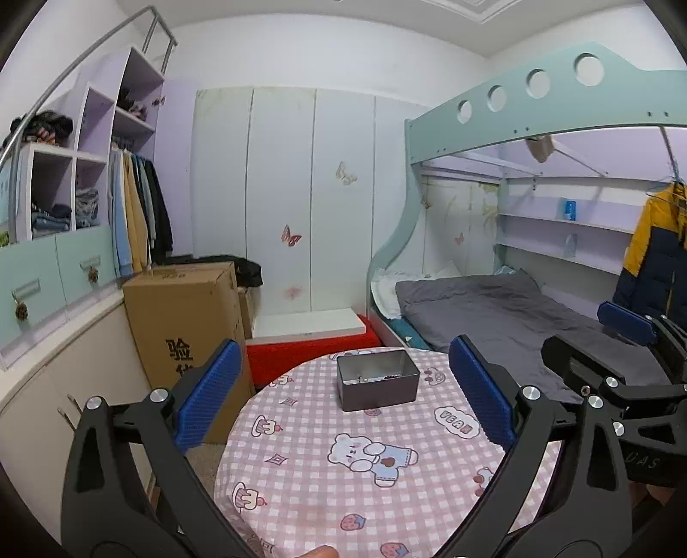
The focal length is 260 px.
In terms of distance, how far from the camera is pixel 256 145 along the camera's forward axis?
141.4 centimetres

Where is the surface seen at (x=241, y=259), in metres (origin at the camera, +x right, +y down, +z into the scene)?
(-0.535, -0.030, 1.301)

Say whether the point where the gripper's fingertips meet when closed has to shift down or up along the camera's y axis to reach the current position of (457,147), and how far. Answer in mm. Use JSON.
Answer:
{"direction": "up", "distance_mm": 604}

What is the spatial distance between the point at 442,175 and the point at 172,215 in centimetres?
176.0

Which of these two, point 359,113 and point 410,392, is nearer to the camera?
point 410,392

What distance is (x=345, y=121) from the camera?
151.2cm

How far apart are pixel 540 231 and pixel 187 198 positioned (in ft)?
7.617

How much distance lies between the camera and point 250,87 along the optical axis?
4.328 feet

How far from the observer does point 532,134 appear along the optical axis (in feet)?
2.233

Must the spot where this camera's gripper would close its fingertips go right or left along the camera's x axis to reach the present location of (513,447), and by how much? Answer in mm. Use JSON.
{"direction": "right", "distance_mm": 45}

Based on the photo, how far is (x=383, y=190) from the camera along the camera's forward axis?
1.660m

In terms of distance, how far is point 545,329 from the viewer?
1.007 meters

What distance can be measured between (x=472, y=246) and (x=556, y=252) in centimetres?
68.4

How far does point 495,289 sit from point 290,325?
1290mm

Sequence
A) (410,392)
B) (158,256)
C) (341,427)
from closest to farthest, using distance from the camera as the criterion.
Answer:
(341,427)
(410,392)
(158,256)

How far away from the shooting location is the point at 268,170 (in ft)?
4.805

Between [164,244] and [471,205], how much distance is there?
2.072m

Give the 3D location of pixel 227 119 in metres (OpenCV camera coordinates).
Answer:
(-0.714, -0.880, 1.330)

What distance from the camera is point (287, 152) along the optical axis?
147.0cm

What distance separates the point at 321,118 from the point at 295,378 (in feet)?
4.894

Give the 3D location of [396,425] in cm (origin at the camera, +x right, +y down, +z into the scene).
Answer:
(8.6, 27.3, 38.8)

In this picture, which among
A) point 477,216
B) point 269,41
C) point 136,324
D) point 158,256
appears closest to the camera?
point 136,324

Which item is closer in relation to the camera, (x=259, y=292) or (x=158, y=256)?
(x=158, y=256)

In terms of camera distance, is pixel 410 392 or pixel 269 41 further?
pixel 269 41

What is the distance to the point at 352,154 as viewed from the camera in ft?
5.137

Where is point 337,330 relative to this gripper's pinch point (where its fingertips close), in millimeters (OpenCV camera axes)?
(-43, 329, 1312)

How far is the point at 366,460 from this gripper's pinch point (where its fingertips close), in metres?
0.316
